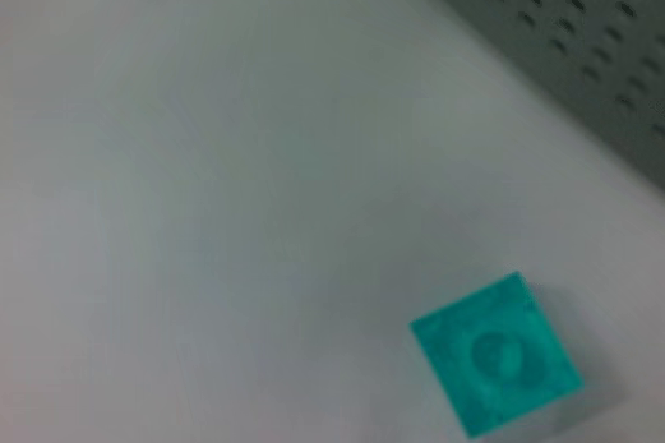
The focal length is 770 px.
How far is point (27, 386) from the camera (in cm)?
23.0
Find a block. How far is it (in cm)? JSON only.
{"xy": [494, 351], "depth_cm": 20.6}
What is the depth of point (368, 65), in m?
0.242
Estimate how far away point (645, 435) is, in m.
0.198
